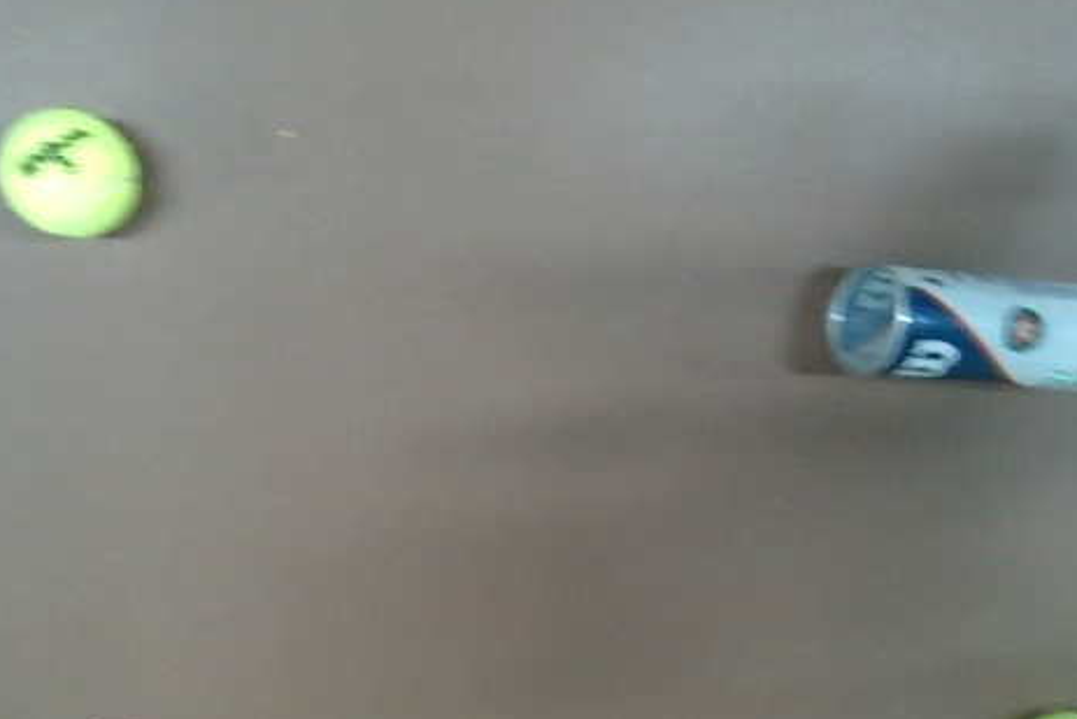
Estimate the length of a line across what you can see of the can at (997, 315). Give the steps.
Physical size ≈ 6.7 cm
Endpoints: (992, 380), (1000, 278)
Size in the image = sqrt((1000 - 992)^2 + (380 - 278)^2) = 102 px
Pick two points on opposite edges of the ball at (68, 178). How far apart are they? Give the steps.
Physical size ≈ 6.6 cm
Endpoints: (68, 110), (68, 236)
Size in the image = 236 - 110 = 126 px
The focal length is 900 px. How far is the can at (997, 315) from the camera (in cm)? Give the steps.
Distance = focal length * physical size / size in the image = 900 * 6.7 / 102 = 59.1 cm
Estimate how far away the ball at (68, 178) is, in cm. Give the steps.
Distance = focal length * physical size / size in the image = 900 * 6.6 / 126 = 47.1 cm
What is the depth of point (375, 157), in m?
0.554
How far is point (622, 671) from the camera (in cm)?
68.3
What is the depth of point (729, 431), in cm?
64.7
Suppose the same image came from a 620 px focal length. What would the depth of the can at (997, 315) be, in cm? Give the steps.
Distance = focal length * physical size / size in the image = 620 * 6.7 / 102 = 40.7 cm
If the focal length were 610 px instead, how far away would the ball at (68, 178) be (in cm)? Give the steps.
Distance = focal length * physical size / size in the image = 610 * 6.6 / 126 = 32.0 cm
